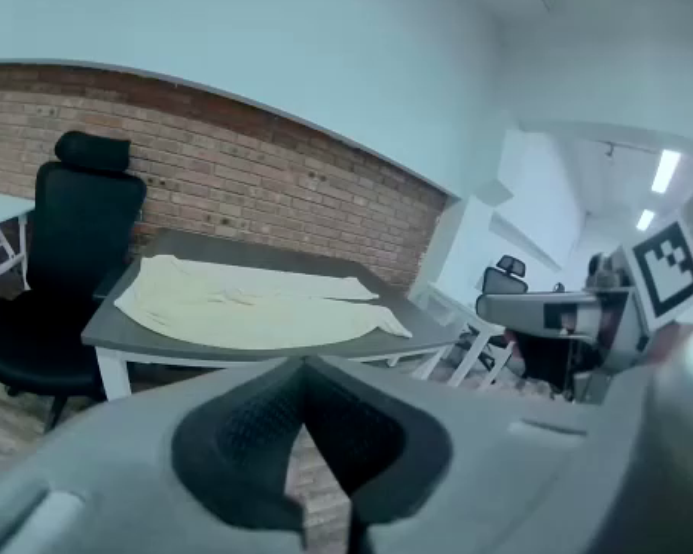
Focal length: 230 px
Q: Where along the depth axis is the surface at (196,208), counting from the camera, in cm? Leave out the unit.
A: 93
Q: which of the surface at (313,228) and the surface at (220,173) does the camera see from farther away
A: surface at (313,228)
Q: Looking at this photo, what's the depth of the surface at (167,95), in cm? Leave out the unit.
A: 63
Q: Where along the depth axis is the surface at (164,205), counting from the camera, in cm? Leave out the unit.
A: 84
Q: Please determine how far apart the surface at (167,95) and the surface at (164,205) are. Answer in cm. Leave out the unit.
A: 52
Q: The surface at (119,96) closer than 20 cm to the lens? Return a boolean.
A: False
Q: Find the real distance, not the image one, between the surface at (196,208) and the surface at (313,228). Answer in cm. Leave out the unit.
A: 65
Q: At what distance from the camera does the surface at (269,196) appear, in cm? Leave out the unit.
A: 109
